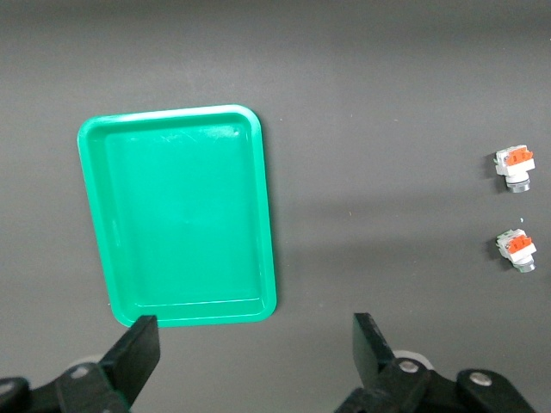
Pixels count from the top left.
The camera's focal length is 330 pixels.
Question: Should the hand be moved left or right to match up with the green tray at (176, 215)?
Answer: left

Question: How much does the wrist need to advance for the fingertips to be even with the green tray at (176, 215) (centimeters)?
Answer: 36 cm

